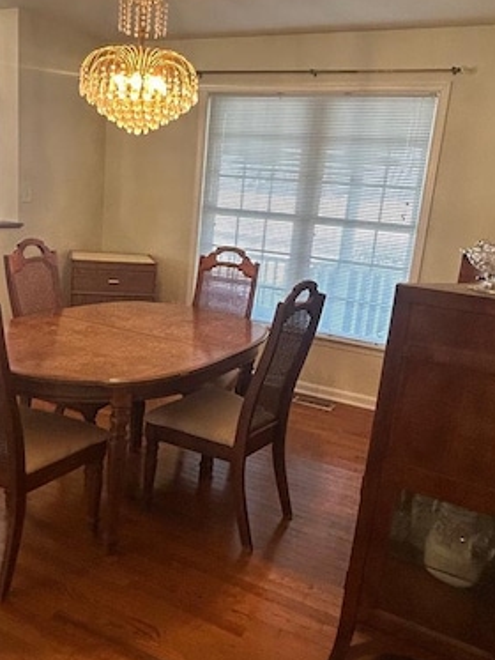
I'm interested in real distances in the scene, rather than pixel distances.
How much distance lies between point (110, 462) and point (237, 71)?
3.08 m

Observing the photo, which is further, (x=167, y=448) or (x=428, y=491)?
(x=167, y=448)

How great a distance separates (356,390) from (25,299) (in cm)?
234

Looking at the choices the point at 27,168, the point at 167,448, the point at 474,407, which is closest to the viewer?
the point at 474,407

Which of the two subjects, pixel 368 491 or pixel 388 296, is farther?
pixel 388 296

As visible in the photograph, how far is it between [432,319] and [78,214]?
359 centimetres

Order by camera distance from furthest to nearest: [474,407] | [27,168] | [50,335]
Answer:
[27,168] → [50,335] → [474,407]

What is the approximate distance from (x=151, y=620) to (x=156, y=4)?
2433 millimetres

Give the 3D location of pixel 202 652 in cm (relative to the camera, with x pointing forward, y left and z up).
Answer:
(178, 15, -100)

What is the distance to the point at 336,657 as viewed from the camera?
1.75m

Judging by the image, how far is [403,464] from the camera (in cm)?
160

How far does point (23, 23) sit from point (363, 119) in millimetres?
2288

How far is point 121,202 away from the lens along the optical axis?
470 centimetres

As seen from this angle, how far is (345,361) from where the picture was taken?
165 inches

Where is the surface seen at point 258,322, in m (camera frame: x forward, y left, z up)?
(2.91, -0.04, 0.03)

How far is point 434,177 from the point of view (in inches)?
151

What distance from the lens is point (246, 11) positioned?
11.9 ft

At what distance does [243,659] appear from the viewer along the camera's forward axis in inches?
69.8

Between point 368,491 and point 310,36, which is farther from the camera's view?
point 310,36

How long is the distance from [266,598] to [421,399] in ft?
3.30

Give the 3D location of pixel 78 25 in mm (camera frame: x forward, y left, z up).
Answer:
(4142, 1221, 2140)

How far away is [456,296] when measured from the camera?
4.80 ft

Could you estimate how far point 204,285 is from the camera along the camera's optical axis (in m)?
3.33
